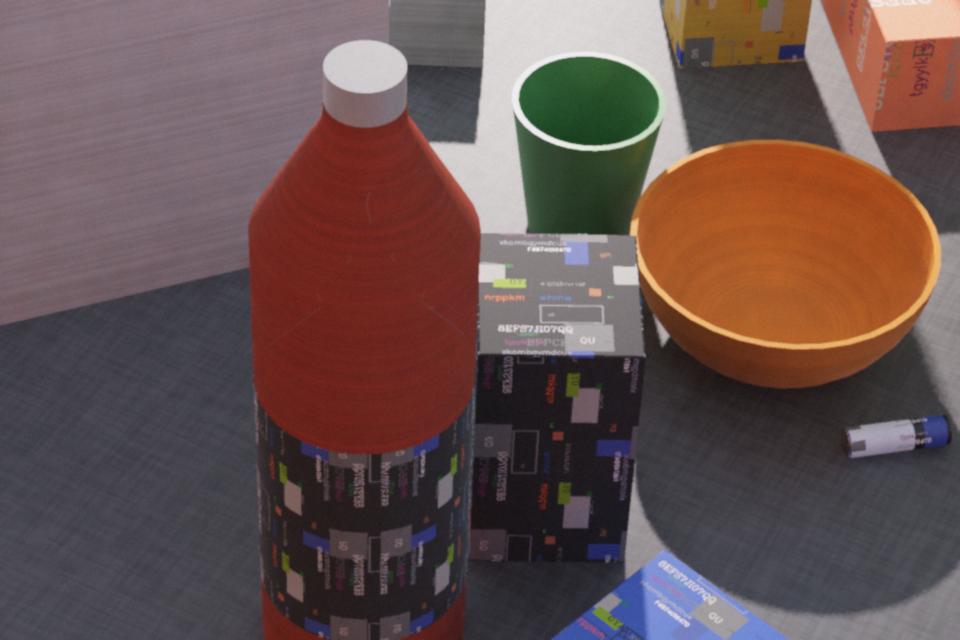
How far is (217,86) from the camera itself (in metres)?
1.263

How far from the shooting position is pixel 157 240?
131.4cm

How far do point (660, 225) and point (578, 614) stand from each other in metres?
0.222

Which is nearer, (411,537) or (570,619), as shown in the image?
(411,537)

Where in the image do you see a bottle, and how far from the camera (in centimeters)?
(364, 369), 101.5 centimeters

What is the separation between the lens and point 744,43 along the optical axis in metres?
1.465

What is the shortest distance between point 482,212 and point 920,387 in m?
0.241

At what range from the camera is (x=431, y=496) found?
1.079 meters

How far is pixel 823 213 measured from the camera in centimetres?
134.6

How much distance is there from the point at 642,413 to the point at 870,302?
13.2 centimetres

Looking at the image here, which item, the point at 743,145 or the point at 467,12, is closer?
the point at 743,145

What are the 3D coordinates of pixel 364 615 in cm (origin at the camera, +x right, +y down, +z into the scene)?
(-4.7, 12.1, 111.5)

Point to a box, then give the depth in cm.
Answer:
[555, 397], 114.2 cm

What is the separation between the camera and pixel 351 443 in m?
1.044

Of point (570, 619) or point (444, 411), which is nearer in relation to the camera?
point (444, 411)

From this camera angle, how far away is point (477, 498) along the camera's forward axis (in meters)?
1.185

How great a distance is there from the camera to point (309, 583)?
1109mm

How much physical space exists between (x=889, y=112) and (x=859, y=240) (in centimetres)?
12.0

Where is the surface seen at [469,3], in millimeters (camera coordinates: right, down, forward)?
(-6, -167, 1436)
